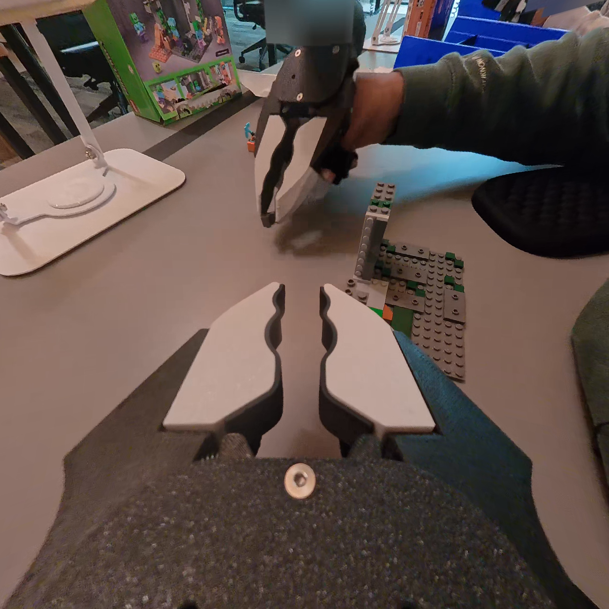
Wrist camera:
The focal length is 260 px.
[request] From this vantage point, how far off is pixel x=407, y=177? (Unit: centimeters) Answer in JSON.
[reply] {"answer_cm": 34.3}
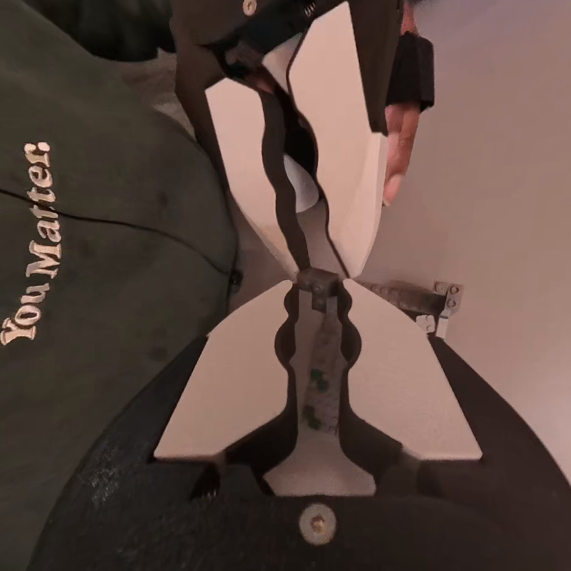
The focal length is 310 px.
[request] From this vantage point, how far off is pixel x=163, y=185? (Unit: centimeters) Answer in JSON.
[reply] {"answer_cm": 26.3}
